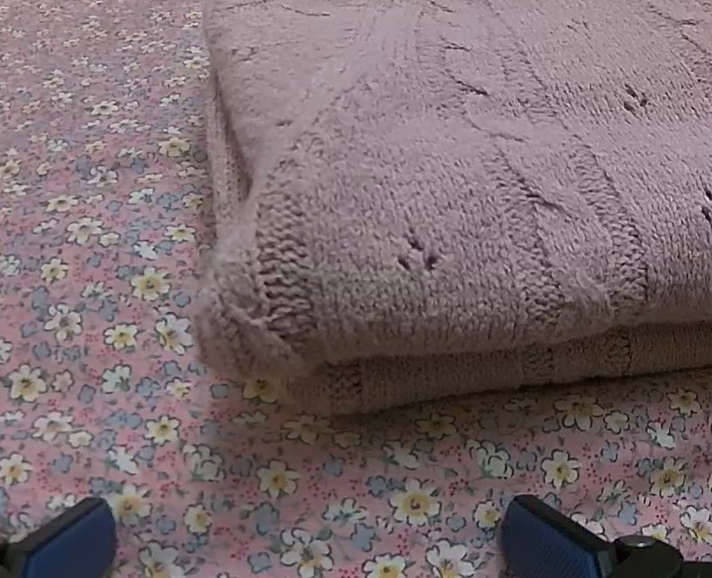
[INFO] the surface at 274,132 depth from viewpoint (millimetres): 148
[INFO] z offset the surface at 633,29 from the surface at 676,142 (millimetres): 35
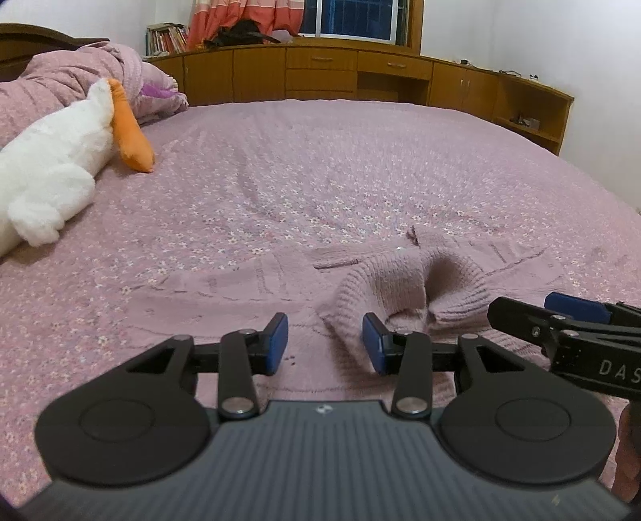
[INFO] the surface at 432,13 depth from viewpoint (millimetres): 2063
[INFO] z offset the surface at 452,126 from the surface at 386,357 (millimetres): 873
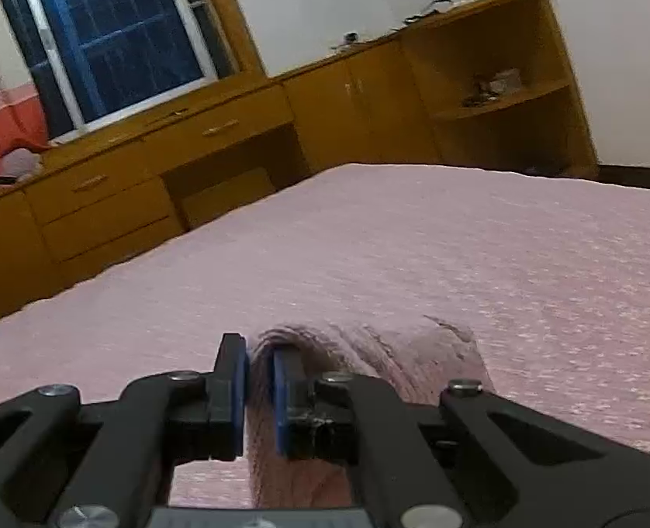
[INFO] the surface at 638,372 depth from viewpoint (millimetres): 383
